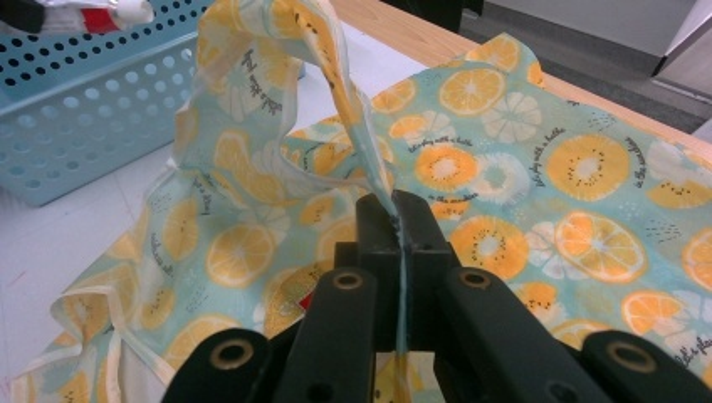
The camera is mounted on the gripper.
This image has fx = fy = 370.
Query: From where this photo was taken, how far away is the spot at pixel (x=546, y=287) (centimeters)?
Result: 21.1 centimeters
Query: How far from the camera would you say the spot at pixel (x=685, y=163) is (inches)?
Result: 9.0 inches
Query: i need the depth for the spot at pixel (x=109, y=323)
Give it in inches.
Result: 8.6 inches
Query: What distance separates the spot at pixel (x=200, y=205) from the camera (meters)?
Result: 0.242 meters
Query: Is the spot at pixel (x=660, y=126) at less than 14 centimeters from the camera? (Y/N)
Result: N
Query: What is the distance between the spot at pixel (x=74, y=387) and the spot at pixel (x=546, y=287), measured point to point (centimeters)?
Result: 27.3 centimeters
